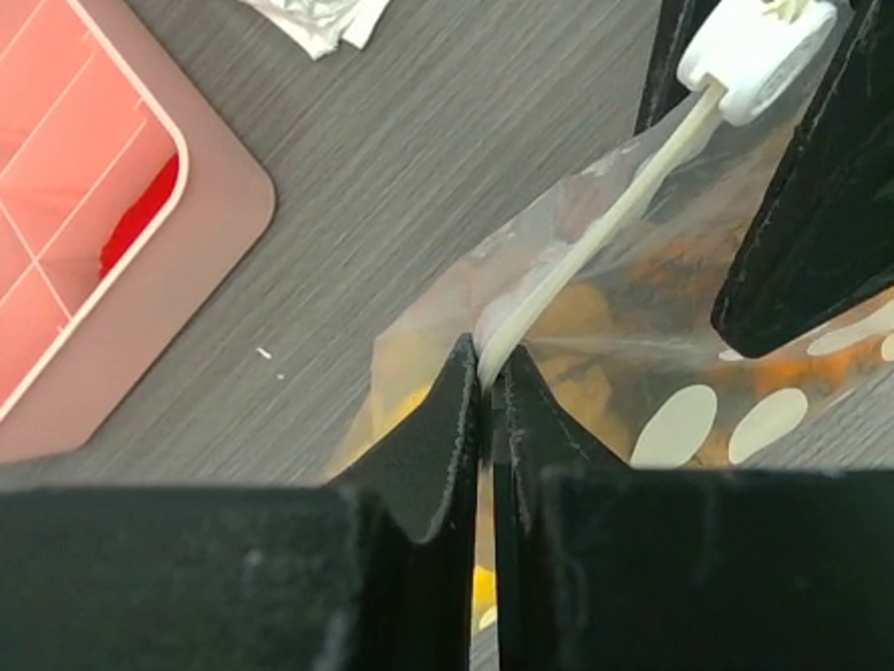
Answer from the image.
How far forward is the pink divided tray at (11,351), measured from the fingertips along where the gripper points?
16.7 centimetres
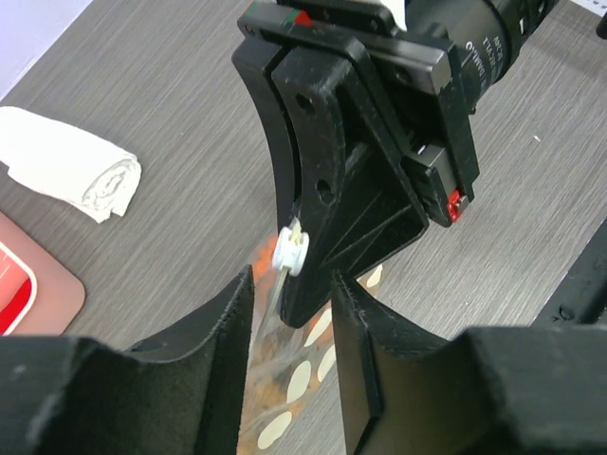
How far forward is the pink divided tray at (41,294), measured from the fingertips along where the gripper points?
10.0 centimetres
